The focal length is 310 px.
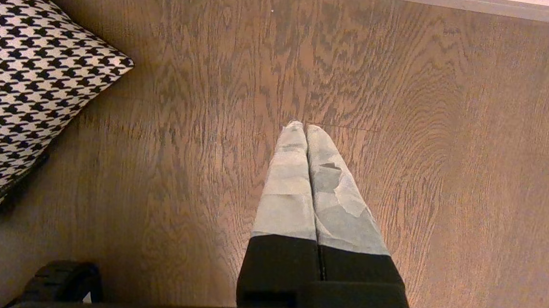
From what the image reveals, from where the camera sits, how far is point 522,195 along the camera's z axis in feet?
1.985

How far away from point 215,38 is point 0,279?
0.630 metres

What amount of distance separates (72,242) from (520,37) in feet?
3.045

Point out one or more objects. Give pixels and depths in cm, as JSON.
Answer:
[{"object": "floor", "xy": [399, 119], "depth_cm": 57.2}]

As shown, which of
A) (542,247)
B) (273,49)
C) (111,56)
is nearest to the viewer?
(111,56)

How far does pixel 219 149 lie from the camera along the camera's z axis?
1.874 feet

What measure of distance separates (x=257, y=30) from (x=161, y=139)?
0.262 metres

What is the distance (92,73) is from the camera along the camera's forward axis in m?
0.477

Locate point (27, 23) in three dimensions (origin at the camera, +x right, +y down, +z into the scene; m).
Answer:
(-0.366, -0.193, 0.447)

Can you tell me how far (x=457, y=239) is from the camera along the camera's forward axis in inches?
24.31

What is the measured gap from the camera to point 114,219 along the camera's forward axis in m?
0.588

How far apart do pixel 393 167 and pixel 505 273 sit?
13.25 inches

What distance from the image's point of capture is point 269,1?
1.745 feet

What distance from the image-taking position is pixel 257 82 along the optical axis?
0.554m

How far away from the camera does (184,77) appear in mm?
548

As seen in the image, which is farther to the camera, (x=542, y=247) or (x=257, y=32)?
(x=542, y=247)

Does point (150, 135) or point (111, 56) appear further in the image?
point (150, 135)

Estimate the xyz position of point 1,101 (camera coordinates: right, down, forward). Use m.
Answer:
(-0.407, -0.078, 0.452)
